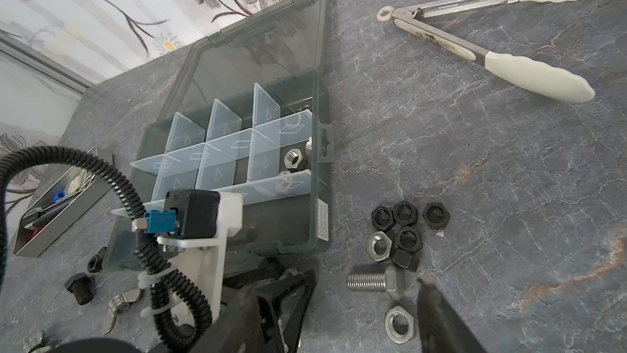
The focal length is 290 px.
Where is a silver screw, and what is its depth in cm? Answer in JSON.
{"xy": [363, 282], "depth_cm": 25.4}
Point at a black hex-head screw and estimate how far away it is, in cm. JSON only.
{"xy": [78, 283], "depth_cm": 40.9}
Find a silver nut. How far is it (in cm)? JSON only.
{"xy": [399, 338], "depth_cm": 23.0}
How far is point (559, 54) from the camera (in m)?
0.279
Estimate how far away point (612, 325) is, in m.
0.191
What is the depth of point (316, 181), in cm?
28.0
